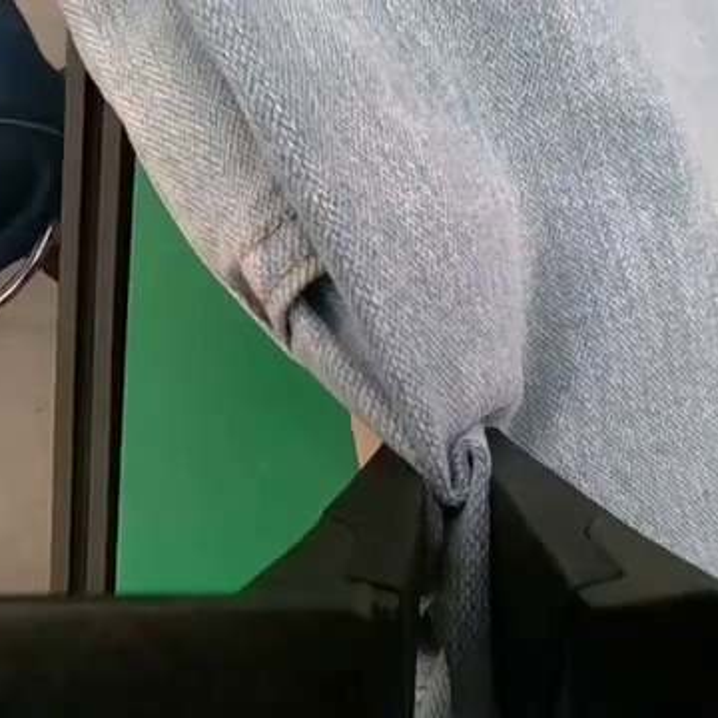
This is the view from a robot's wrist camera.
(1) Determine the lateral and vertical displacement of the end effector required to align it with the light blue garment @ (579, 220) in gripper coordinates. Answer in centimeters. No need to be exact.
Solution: Move the gripper 3 centimeters to the right and 4 centimeters up.
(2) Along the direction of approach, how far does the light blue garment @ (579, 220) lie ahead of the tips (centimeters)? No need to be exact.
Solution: I'd say 3 centimeters.
